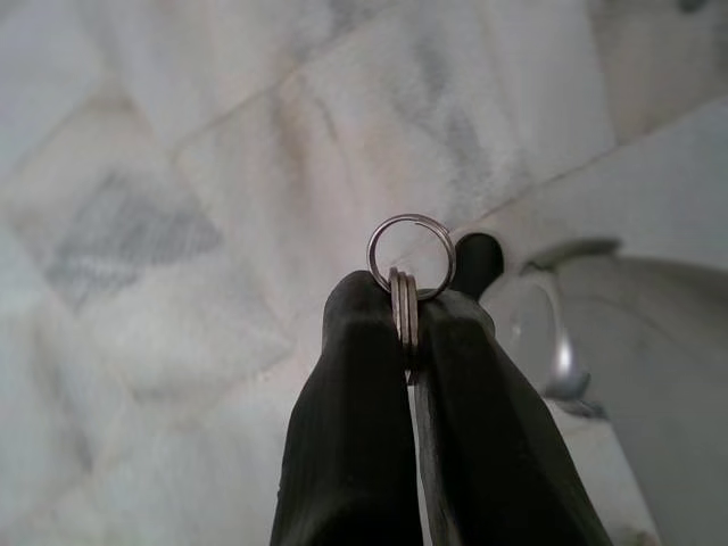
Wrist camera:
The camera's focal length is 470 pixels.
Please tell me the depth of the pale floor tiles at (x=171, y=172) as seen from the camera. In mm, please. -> 642
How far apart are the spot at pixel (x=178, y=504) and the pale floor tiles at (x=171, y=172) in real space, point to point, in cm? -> 50.5
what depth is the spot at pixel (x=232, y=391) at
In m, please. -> 0.672
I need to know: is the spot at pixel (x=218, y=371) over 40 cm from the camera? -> yes
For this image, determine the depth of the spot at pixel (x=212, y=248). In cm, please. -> 65.0
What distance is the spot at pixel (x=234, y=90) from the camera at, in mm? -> 619
